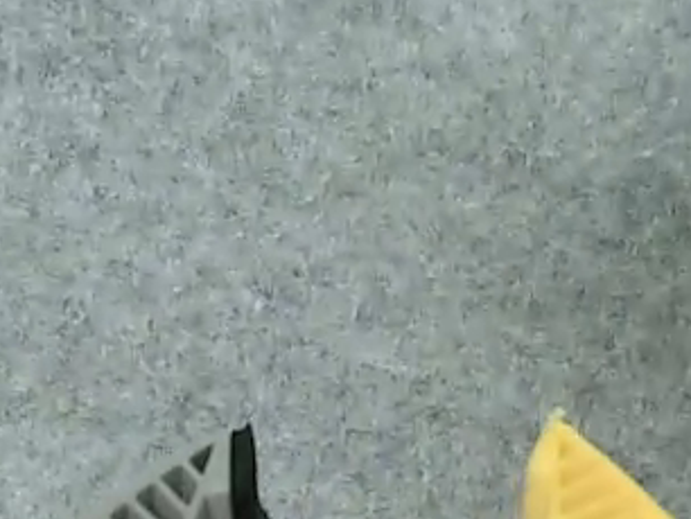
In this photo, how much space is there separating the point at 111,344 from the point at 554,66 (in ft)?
0.470

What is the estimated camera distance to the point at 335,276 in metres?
0.278

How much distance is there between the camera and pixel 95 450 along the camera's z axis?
266 mm

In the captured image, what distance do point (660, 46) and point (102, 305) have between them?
0.170 meters

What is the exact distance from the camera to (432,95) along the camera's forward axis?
0.933ft

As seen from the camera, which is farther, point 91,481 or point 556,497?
point 91,481

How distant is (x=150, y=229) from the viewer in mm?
271

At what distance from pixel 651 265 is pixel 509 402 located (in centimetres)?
5.6

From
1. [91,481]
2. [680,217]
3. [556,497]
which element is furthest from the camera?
[680,217]

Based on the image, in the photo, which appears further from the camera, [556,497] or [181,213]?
[181,213]

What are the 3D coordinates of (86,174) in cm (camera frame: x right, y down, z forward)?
(-6.8, -2.2, 26.9)

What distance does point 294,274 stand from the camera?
0.276 meters

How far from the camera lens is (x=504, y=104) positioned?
0.943 ft

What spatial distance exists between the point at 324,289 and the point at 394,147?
0.043 m

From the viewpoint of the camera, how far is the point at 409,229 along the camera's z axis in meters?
0.282

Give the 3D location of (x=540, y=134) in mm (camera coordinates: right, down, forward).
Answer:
(54, -35, 289)

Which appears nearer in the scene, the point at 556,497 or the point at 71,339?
the point at 556,497

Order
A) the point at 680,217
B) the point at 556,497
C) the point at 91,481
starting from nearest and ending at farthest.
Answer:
1. the point at 556,497
2. the point at 91,481
3. the point at 680,217

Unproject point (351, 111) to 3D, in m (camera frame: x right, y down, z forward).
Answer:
(0.001, -0.040, 0.281)

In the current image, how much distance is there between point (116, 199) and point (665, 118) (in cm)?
15.4

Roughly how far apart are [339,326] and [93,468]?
2.97 inches

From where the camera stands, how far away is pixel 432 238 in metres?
0.283

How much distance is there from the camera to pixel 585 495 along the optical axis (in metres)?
0.119
